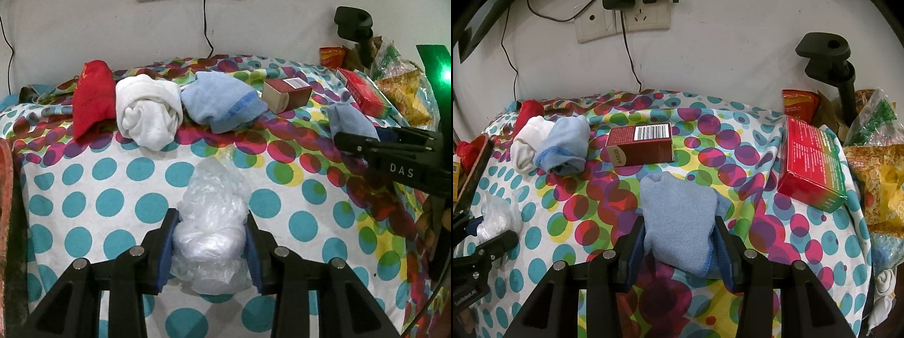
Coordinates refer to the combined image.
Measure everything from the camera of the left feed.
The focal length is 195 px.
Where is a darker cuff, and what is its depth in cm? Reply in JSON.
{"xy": [240, 112], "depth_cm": 14.9}
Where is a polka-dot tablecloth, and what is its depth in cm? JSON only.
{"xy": [84, 207], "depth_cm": 12.8}
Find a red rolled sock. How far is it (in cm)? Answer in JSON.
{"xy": [93, 99], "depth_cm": 16.0}
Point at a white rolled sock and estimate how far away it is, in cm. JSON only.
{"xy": [148, 111], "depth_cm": 14.0}
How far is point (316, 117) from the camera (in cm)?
20.8
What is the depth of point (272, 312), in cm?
8.7
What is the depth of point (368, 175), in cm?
15.2
